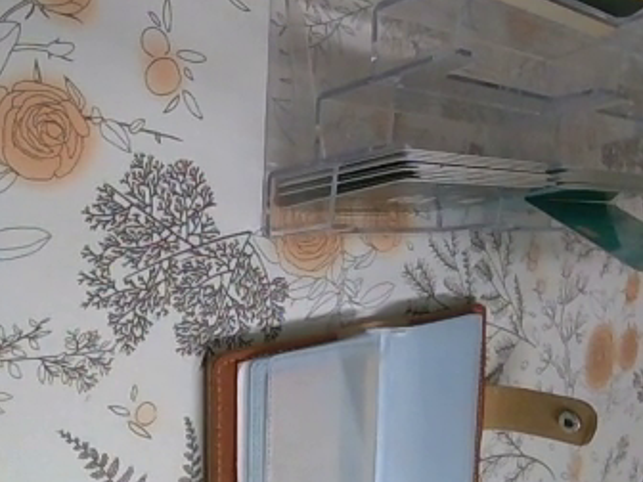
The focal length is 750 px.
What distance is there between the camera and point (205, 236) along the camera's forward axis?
0.237 metres

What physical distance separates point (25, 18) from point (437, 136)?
0.180 m

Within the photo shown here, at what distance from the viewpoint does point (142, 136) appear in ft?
0.713

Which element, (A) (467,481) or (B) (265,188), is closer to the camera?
(B) (265,188)

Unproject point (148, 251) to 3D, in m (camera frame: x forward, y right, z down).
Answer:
(0.221, -0.052, 0.003)

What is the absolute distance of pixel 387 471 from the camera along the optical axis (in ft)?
0.970

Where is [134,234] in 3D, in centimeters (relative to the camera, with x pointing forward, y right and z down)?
(21.8, -5.5, -0.2)

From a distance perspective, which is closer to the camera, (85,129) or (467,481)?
(85,129)

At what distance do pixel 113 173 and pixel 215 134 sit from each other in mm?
39

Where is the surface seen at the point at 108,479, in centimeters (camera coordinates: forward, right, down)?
(21.7, -6.3, 7.1)

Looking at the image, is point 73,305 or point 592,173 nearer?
point 73,305

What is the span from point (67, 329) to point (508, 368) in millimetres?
241

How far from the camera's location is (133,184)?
0.708 feet

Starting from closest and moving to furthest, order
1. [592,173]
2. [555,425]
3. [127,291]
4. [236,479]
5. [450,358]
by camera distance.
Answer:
[127,291]
[236,479]
[592,173]
[450,358]
[555,425]

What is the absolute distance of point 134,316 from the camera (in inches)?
8.65

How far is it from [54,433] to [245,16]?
0.464 ft

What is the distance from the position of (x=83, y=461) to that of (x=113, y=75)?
4.39 inches

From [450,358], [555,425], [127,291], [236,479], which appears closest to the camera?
[127,291]

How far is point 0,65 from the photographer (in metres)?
0.185

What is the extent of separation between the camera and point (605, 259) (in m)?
0.447

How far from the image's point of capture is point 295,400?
0.839 feet

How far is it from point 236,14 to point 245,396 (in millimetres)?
124

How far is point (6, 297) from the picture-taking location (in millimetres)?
191
